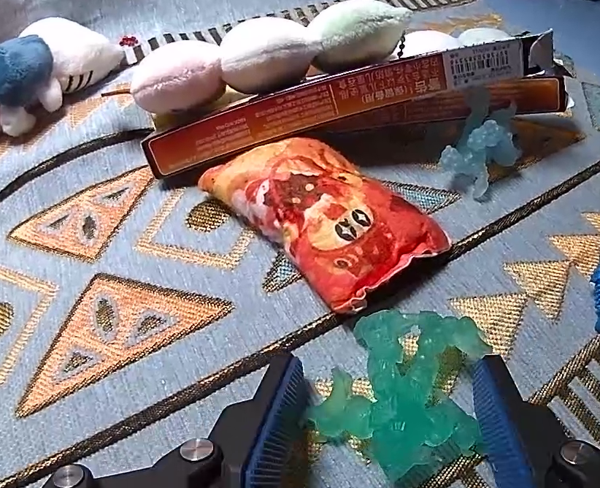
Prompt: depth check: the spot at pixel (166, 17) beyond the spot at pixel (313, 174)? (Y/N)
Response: Y

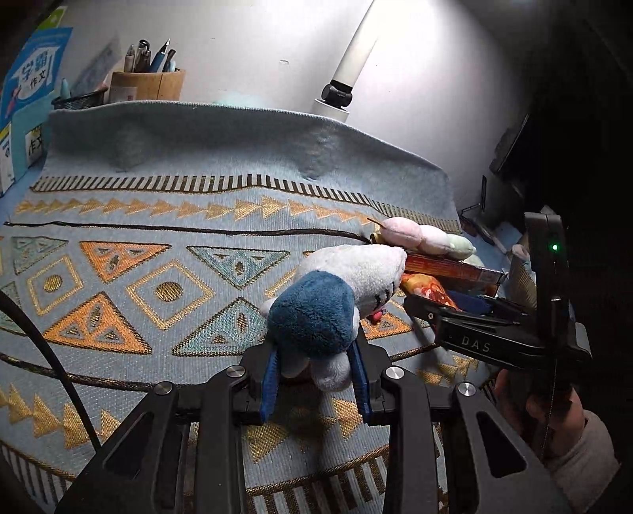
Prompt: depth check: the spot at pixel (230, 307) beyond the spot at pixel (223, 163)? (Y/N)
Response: N

